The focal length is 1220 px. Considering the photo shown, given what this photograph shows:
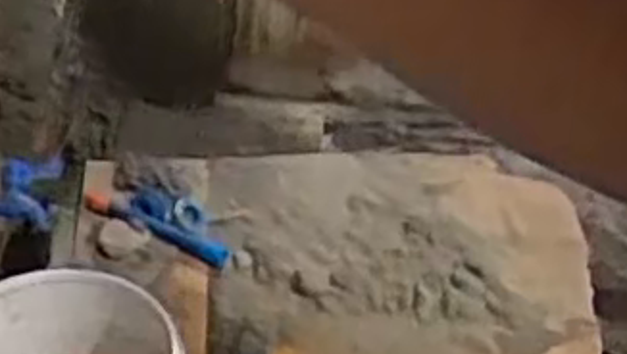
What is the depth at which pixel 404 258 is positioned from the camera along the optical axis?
1561 mm

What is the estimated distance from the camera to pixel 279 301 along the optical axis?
149.7 centimetres

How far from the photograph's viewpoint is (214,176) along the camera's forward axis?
1621 mm

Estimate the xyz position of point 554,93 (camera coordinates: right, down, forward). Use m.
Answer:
(0.058, -0.020, 0.306)

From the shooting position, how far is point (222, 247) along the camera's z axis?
1542 millimetres

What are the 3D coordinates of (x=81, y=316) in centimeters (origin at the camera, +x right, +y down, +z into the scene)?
(-27.0, 16.2, 140.5)

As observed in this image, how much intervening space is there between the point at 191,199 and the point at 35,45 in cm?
30.4

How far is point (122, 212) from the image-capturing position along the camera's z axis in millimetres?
1577

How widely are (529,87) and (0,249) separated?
1327mm

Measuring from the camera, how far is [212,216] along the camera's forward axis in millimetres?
1581

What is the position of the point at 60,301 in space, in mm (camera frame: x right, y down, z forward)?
(-293, 143, 1394)

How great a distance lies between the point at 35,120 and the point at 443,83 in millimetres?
1432

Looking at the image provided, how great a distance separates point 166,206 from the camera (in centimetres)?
158.1

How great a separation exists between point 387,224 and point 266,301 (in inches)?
8.26

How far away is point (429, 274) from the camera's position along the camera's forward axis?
152.4 centimetres

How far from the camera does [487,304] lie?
1522 millimetres
